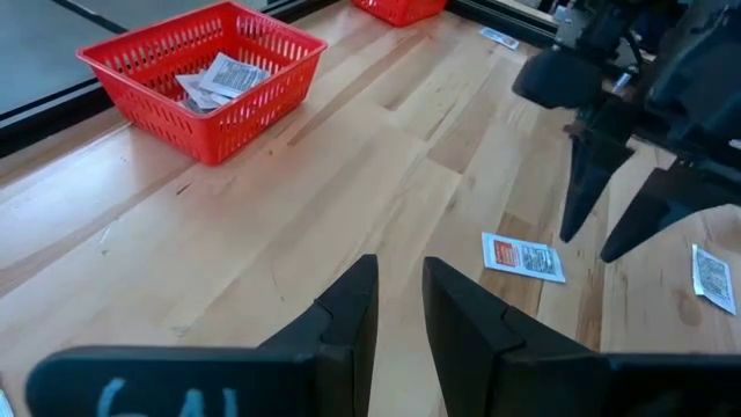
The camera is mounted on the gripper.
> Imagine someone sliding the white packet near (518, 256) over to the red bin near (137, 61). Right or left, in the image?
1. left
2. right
1
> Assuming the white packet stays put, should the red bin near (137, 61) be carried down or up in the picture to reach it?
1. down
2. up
1
